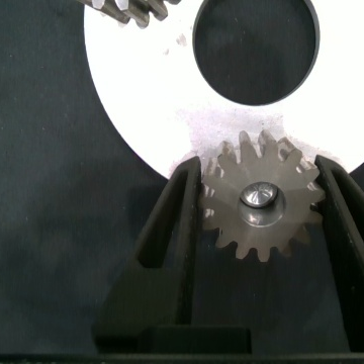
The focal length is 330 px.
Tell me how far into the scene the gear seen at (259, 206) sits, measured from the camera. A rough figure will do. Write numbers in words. eleven centimetres
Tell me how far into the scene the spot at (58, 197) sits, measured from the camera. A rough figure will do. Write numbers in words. seventeen centimetres
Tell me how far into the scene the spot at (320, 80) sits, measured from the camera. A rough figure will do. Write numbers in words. thirteen centimetres
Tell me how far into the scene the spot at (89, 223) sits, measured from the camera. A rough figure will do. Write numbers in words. seventeen centimetres
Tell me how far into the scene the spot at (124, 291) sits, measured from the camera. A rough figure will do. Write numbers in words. seven centimetres
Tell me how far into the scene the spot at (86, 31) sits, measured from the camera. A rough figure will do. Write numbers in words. fourteen centimetres
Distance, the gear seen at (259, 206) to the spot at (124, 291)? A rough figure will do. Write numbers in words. six centimetres
